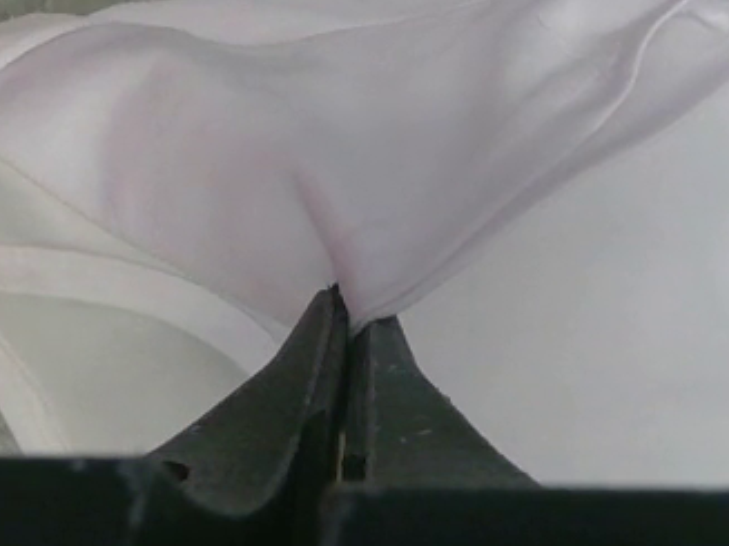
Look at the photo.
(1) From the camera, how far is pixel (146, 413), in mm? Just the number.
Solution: 285
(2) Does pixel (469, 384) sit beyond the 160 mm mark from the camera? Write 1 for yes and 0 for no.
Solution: 1
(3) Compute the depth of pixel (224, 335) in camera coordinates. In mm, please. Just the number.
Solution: 284
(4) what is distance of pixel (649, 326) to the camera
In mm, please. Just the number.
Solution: 323
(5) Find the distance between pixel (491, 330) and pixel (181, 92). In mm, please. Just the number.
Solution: 134
